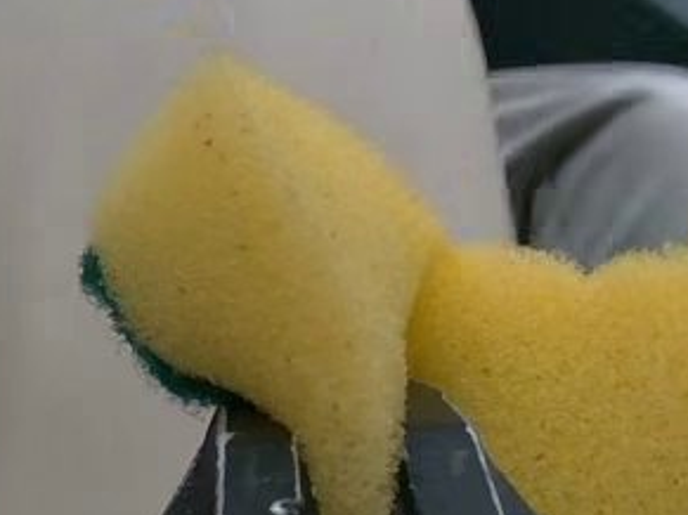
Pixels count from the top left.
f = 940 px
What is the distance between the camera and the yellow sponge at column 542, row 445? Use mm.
Around 96 mm

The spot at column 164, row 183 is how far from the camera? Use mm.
Around 86 mm

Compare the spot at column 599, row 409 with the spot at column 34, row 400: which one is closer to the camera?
The spot at column 599, row 409

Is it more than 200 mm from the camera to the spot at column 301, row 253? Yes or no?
No

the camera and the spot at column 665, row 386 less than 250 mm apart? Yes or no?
Yes

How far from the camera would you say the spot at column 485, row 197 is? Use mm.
Around 311 mm

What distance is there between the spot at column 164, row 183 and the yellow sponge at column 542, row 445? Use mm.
Around 46 mm

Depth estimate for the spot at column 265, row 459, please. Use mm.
Around 73 mm

